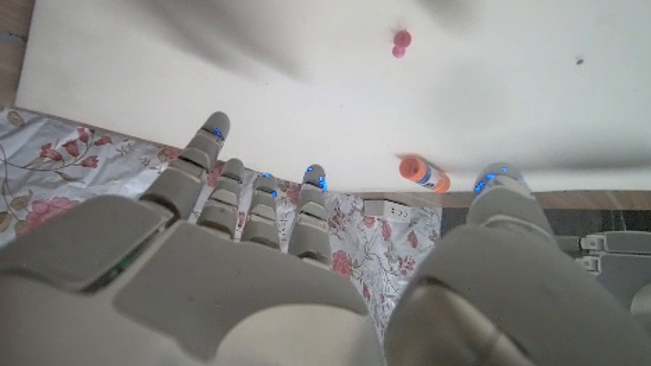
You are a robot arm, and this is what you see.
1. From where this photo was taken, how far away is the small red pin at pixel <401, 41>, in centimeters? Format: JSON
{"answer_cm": 17}
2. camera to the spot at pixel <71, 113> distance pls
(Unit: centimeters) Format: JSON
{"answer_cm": 32}
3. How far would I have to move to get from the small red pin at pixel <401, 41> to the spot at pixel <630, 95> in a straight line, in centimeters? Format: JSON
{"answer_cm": 16}
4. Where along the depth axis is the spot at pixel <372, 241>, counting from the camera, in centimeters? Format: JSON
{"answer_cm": 92}
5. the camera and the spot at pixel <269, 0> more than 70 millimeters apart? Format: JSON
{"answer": true}
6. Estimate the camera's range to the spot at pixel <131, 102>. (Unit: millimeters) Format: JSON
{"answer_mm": 284}
